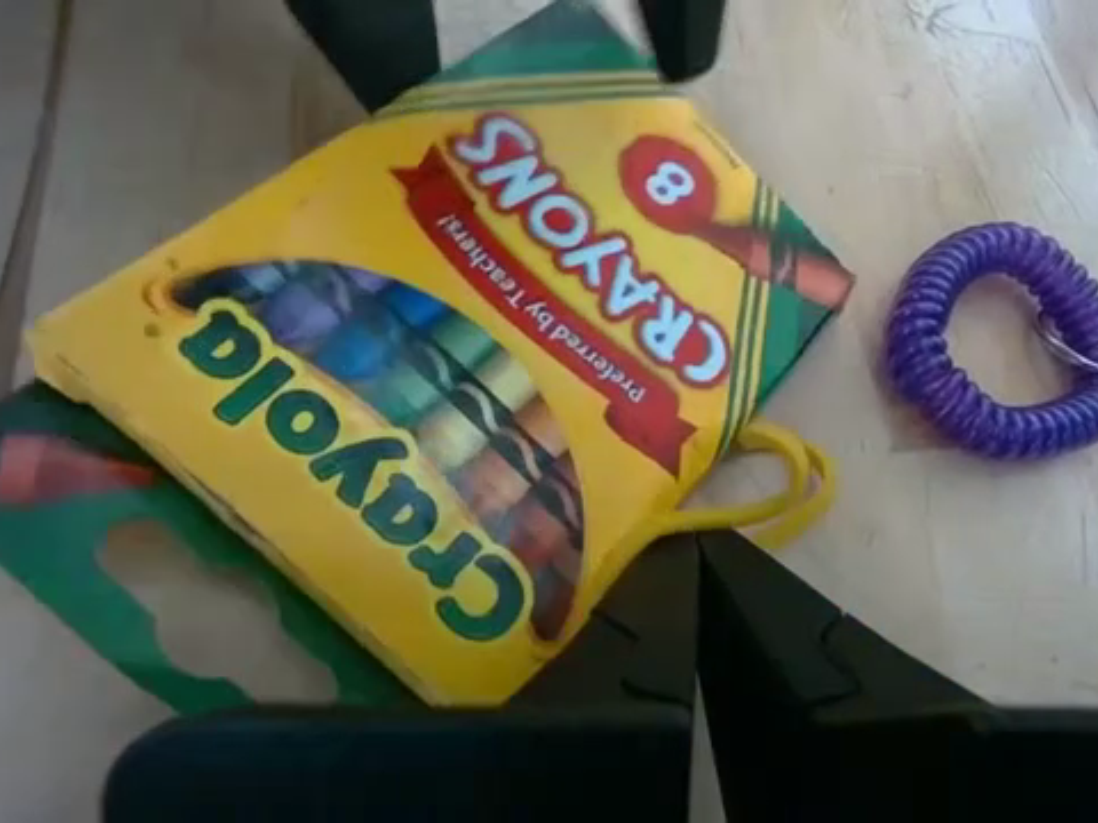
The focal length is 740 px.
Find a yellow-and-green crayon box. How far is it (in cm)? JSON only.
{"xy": [444, 355], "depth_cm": 9.1}
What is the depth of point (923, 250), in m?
0.133
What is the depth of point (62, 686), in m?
0.076
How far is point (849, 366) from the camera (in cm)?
11.9
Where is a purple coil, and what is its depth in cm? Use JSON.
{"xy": [1009, 433], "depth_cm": 11.7}
